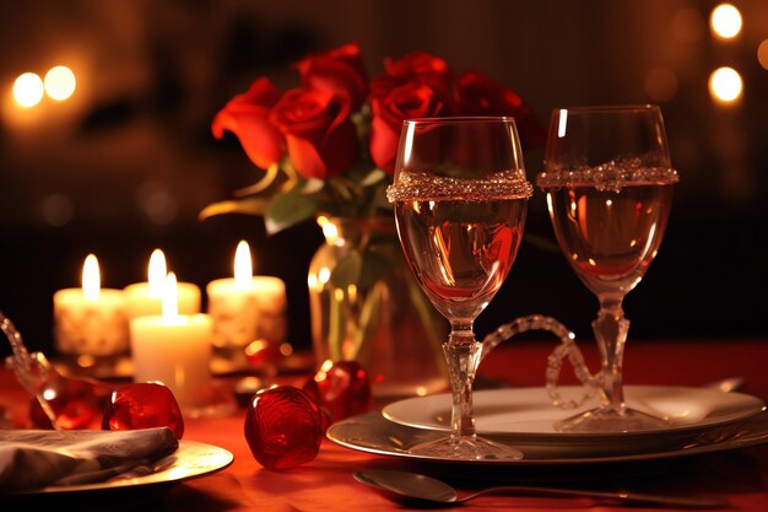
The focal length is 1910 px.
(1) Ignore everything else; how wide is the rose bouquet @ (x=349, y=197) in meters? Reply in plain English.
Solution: I'd put it at 0.26 m.
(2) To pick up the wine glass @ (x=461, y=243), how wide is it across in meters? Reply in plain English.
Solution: It measures about 0.07 m.
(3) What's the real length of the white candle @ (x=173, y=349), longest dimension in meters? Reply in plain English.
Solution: I'd put the white candle @ (x=173, y=349) at 0.10 m.
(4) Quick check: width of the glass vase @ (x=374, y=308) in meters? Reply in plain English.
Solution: Maybe 0.09 m.
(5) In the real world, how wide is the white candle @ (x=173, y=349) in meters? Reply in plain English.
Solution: I'd say 0.06 m.
